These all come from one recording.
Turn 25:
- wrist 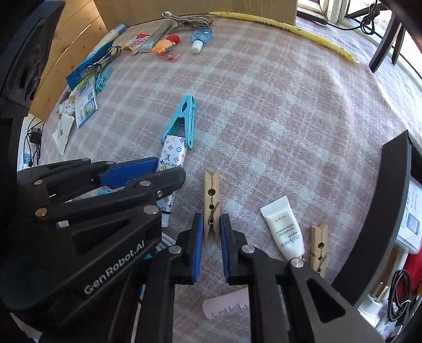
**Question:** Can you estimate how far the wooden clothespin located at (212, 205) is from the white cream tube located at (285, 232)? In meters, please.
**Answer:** It's about 0.060 meters.

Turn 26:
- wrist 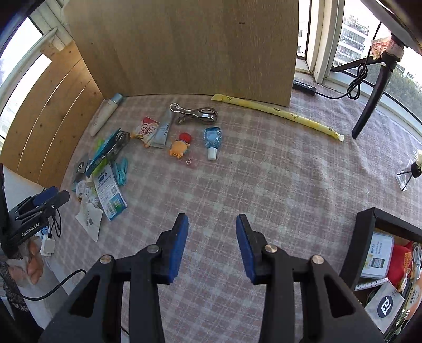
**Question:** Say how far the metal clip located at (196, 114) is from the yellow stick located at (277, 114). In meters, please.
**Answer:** 0.135 meters or so.

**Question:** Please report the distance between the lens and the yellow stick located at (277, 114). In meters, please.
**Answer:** Approximately 0.241 meters.

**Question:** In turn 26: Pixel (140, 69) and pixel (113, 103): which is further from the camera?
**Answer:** The farther one is pixel (113, 103).

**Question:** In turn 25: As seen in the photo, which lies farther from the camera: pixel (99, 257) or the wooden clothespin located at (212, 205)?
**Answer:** The wooden clothespin located at (212, 205) sits farther back.

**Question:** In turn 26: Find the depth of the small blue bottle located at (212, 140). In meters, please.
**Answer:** 0.246 meters or so.

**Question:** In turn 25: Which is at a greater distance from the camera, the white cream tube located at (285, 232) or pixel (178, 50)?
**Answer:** Pixel (178, 50) is the more distant one.

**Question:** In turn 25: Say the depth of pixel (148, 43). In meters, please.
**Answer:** Roughly 0.189 meters.

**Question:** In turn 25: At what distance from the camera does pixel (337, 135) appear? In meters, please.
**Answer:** 0.113 meters from the camera.

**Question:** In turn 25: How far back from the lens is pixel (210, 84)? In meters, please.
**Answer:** About 0.150 meters from the camera.

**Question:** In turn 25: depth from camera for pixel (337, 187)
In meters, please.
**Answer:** Around 0.107 meters.

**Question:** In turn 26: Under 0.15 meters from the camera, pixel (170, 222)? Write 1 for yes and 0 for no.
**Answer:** 0

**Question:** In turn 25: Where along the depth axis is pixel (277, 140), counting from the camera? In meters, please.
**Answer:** 0.126 meters, roughly.

